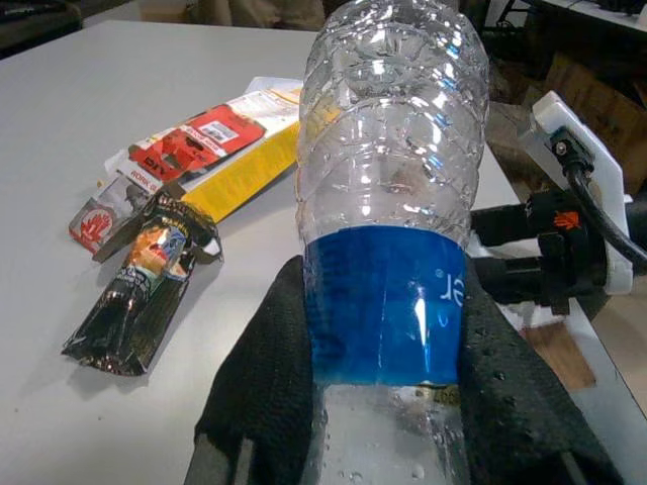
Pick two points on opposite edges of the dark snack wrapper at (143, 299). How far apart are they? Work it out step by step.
Real size: about 10.5 cm
Endpoints: (102, 371), (195, 209)
Size in pixels = sqrt((195 - 102)^2 + (371 - 209)^2) = 187 px
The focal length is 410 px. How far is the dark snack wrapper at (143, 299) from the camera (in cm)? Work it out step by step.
Depth = focal length * real size / size in pixels = 410 * 10.5 / 187 = 23.0 cm
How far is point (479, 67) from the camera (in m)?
0.108
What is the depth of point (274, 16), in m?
1.075
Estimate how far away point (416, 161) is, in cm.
8.2
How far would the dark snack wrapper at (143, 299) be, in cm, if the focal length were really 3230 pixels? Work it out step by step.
Depth = focal length * real size / size in pixels = 3230 * 10.5 / 187 = 181.4 cm
